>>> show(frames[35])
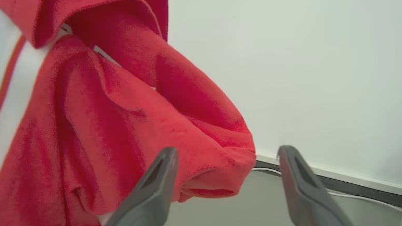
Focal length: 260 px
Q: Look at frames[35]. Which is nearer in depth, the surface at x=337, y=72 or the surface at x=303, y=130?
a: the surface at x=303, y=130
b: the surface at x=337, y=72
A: b
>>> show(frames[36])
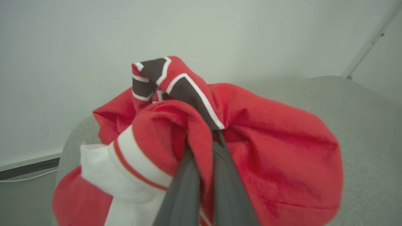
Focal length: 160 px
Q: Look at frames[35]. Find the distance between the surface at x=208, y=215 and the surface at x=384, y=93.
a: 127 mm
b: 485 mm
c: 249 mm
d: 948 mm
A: b
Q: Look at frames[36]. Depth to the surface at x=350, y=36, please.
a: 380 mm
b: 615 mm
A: b
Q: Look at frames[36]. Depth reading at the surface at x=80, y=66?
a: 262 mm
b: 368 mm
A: b
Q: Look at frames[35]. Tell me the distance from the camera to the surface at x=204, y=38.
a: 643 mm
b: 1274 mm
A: a
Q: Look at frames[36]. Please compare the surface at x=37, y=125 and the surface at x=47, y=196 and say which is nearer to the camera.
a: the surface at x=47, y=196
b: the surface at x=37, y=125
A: a
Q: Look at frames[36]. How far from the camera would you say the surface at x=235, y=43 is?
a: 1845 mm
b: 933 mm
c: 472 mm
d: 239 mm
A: c
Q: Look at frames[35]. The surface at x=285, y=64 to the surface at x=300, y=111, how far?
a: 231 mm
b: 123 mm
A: b
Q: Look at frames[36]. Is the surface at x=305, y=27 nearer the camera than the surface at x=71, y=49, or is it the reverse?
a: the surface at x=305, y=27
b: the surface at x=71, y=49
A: b
